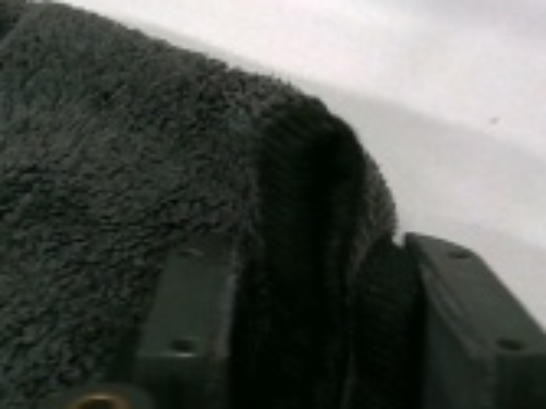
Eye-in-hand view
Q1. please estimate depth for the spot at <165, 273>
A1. I'd estimate 3.4 inches.

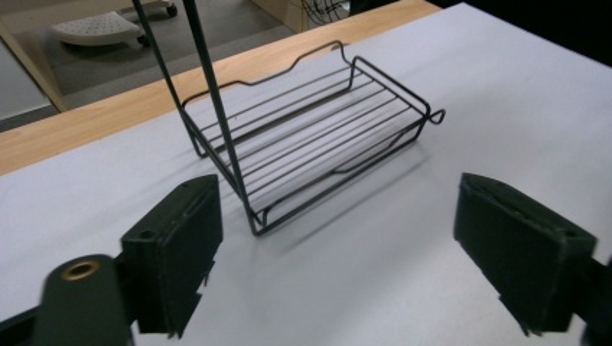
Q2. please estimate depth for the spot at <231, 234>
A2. I'd estimate 10.0 inches.

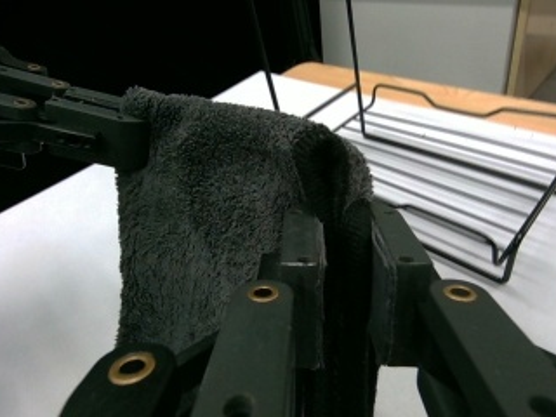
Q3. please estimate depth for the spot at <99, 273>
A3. I'd estimate 13.6 inches.

